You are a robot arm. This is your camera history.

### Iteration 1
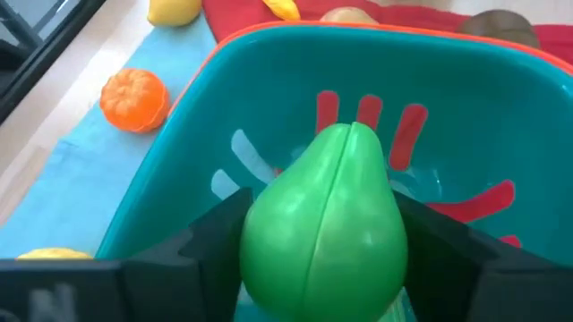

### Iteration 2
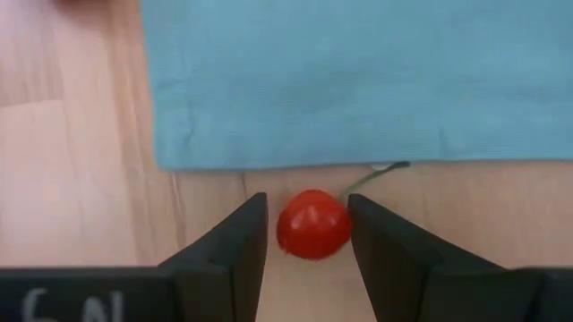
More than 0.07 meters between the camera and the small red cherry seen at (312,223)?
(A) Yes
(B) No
(A) Yes
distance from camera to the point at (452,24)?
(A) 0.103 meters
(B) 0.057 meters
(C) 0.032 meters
(A) 0.103 meters
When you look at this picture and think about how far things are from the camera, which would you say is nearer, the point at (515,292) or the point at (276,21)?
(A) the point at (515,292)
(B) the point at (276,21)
(A) the point at (515,292)
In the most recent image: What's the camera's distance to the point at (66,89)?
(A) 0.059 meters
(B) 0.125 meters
(B) 0.125 meters
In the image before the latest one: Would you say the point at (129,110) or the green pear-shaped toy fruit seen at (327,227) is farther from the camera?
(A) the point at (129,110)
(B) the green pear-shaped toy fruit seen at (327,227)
(A) the point at (129,110)
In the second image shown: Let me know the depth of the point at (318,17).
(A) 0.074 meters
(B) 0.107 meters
(B) 0.107 meters
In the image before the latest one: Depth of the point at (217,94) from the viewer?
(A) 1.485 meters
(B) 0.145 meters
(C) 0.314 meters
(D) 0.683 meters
(B) 0.145 meters
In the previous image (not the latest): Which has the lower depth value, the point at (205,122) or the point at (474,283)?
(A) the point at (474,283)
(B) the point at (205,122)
(A) the point at (474,283)
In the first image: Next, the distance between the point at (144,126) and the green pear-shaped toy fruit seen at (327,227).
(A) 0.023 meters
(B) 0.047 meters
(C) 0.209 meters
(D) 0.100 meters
(C) 0.209 meters
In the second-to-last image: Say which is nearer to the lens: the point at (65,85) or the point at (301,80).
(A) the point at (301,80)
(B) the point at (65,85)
(A) the point at (301,80)
